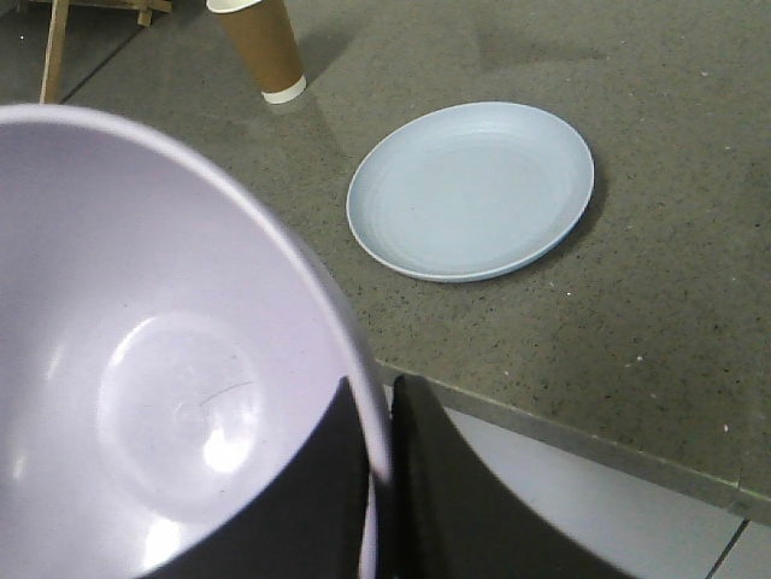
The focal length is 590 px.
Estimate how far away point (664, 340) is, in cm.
41.7
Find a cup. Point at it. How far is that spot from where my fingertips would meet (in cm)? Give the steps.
Where the fingertips would meet: pixel (387, 416), depth ≈ 12.0 cm
Cup: pixel (258, 24), depth ≈ 65.6 cm
Ahead = object depth - fingertip depth = 65.6 - 12.0 = 53.6 cm
Right of the fingertips ≈ -14.1 cm
Down from the fingertips ≈ -29.6 cm
Distance = √(ahead² + right² + down²) = √(53.6² + (-14.1)² + (-29.6)²) = 62.8 cm
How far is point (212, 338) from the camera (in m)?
0.156
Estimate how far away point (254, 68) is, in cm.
70.6
